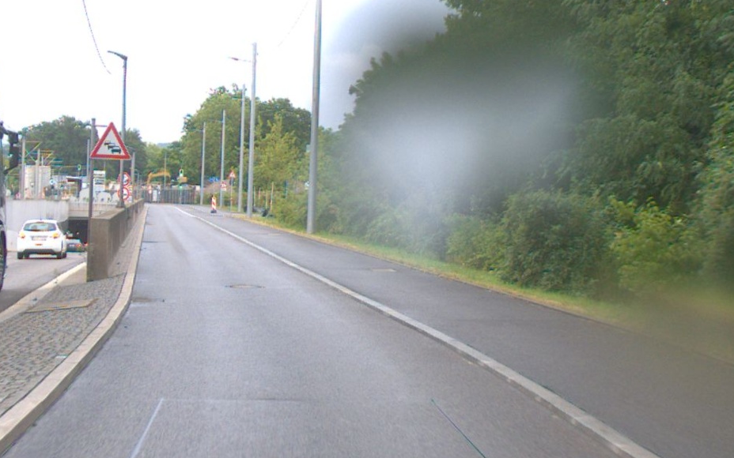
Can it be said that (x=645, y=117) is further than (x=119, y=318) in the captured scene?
Yes

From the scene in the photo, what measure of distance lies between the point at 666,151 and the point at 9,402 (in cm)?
1606

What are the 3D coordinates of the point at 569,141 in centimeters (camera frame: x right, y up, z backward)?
(456, 189, -2888)

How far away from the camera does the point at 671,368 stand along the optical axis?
1208 centimetres

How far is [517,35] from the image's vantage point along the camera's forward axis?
34.2m

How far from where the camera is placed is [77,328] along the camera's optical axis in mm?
14929

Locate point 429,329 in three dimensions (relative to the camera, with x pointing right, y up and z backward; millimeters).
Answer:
(752, -1157, -15434)

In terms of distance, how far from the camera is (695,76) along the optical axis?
25.7 metres

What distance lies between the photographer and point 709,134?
2444 cm

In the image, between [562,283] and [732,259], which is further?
[562,283]

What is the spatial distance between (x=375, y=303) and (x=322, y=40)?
108 ft

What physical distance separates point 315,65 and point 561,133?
72.3 feet

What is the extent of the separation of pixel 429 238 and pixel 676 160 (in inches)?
538

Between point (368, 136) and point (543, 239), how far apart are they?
136 ft

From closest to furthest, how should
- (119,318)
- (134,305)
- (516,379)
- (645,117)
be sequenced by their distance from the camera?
(516,379) → (119,318) → (134,305) → (645,117)

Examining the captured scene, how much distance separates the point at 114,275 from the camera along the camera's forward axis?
25.2 m

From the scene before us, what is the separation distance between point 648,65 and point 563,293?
745cm

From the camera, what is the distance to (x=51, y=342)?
44.2ft

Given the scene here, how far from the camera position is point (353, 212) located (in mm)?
47800

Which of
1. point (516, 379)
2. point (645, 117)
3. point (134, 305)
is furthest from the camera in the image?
point (645, 117)

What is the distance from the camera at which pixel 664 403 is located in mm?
9883

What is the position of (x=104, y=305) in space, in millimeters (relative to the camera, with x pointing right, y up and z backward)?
(-3779, -1044, -18359)

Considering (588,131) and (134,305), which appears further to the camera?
(588,131)
